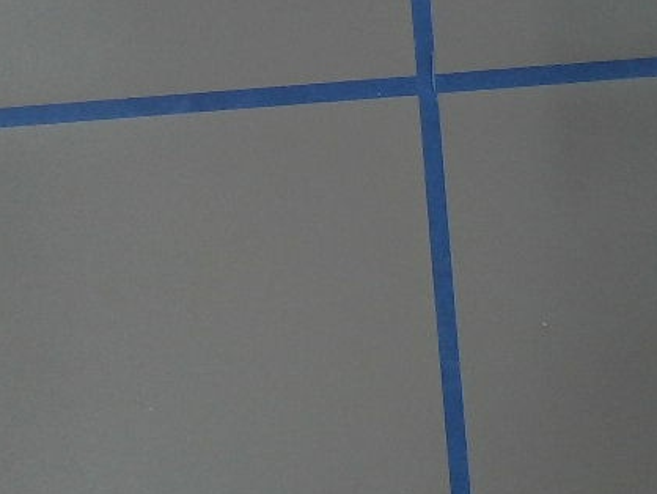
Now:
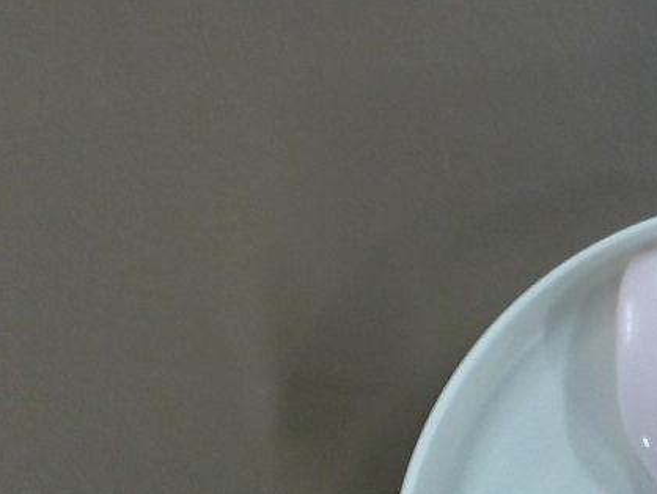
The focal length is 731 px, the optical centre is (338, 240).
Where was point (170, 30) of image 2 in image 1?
[656, 182]
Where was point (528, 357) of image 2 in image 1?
out of view
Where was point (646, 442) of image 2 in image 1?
out of view
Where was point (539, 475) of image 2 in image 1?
out of view
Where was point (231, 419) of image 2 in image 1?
out of view
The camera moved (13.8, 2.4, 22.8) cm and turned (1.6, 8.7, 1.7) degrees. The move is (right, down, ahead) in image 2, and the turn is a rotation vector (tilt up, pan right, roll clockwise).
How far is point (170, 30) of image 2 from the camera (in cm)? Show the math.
In image 1: (656, 182)
Lens distortion: small
Without the rotation = (656, 182) rotated by (-1.6, -8.7, -1.7) degrees = (529, 198)
Shift in x = 529 - 170 = 359 px
Pixels from centre = 529 - 338 = 191 px
Depth = (focal length * move right - pixels from centre * move ahead) / shift = (731 * 13.8 - 191 * 22.8) / 359 = (10087.8 - 4354.8) / 359 = 5733 / 359 = 16.0 cm
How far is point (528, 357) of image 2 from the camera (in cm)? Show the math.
In image 1: out of view, so can't triangulate
Estimated depth: about 16.8 cm
